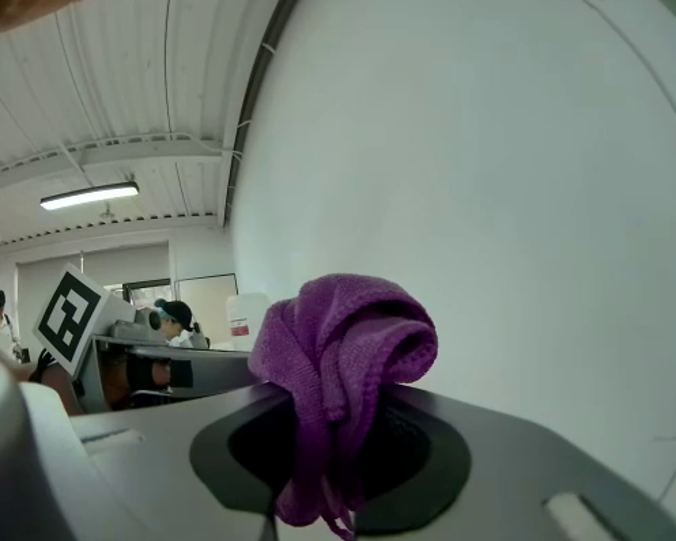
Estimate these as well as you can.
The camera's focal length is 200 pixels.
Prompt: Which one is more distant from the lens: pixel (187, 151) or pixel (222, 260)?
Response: Pixel (222, 260).

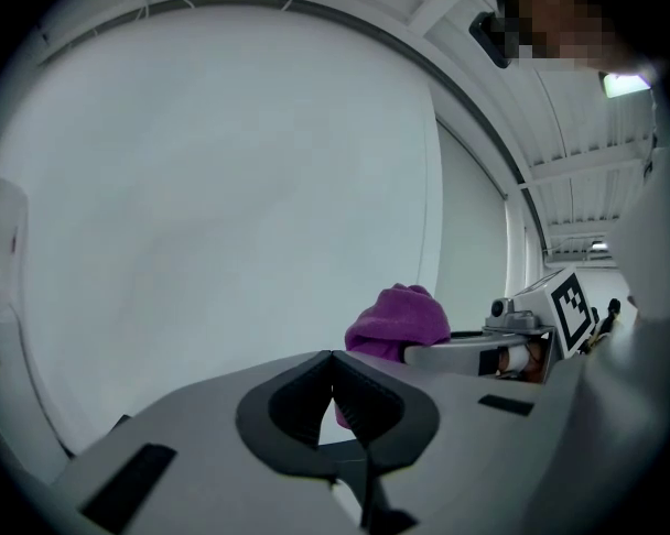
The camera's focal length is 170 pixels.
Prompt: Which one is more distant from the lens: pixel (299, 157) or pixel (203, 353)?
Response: Pixel (299, 157).

